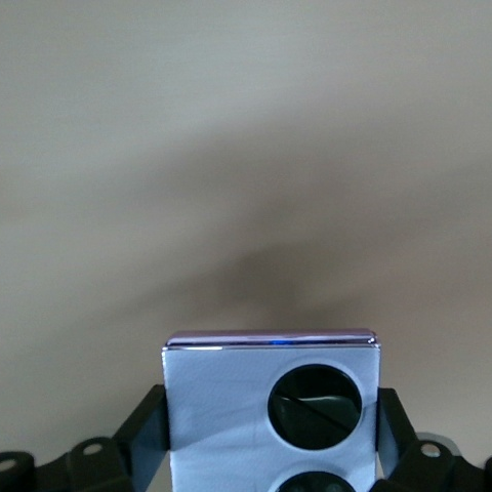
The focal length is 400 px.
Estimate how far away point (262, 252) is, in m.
0.263
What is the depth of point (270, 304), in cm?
27.5
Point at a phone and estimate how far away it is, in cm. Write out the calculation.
Pixel: (272, 409)
Edges: (168, 410), (376, 410)
Apparent size = 376 - 168 = 208 px
True size ≈ 7.1 cm
Distance = focal length · true size / apparent size = 400 · 7.1 / 208 = 13.7 cm
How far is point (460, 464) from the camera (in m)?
0.108
